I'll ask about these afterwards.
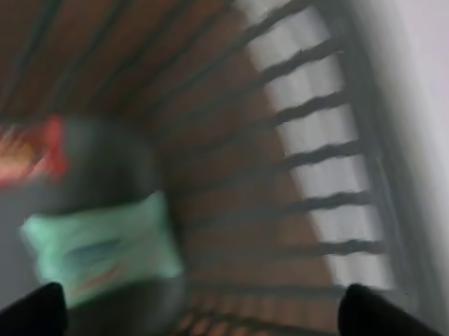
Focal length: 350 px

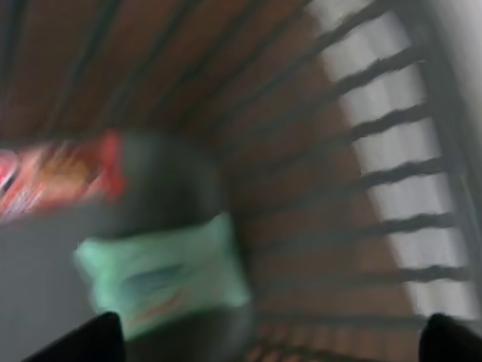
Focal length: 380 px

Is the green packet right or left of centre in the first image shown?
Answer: Left.
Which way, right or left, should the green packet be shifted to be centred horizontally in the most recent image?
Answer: Right.
